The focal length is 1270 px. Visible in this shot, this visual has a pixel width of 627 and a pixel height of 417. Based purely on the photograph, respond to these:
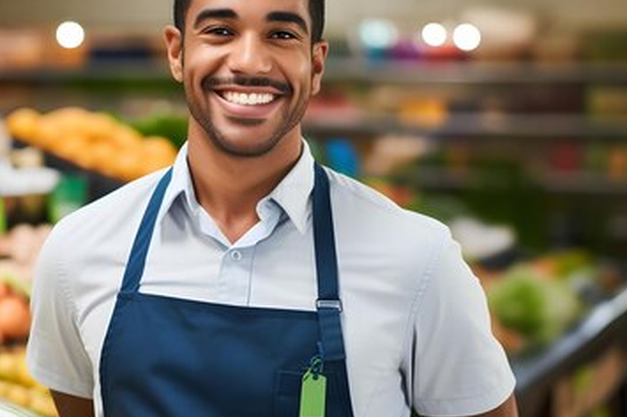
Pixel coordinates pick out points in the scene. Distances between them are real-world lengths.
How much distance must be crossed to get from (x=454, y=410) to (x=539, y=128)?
26.1ft

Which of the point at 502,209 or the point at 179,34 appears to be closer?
the point at 179,34

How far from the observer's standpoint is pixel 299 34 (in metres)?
1.71

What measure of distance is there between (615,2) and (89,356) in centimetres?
871

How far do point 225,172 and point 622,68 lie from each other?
7876 millimetres

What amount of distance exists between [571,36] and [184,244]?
803cm

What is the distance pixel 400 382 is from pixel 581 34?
26.2ft

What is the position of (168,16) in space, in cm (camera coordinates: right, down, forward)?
(-127, -169, 1112)

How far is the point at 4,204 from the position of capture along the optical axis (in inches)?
160

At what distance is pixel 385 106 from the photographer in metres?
9.81

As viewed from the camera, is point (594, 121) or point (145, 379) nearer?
point (145, 379)

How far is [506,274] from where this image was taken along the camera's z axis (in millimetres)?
5176

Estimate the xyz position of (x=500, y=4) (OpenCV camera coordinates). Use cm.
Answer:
(146, -159, 1003)

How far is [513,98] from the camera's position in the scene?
960cm

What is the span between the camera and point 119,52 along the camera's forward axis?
10.4 m

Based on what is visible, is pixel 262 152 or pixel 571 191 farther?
pixel 571 191

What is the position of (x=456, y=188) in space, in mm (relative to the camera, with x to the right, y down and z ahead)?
(1089, -156, 9803)

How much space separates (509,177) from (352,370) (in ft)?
24.5

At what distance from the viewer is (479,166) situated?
365 inches

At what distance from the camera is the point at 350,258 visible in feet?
5.75

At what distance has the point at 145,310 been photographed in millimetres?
1741
